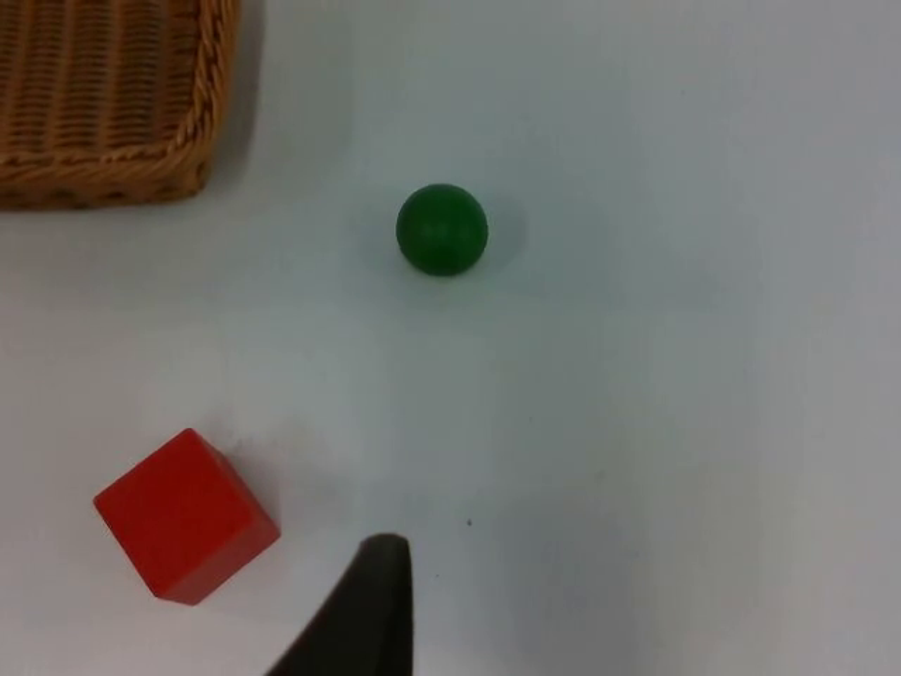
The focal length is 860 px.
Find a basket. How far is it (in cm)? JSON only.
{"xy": [114, 99], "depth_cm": 44.2}
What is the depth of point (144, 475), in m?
0.345
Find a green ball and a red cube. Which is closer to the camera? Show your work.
Green ball: at (441, 227), depth ≈ 39.5 cm
Red cube: at (186, 516), depth ≈ 33.9 cm
Depths: 33.9 < 39.5
Answer: red cube
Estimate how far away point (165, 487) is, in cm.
34.3
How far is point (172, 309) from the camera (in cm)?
42.2
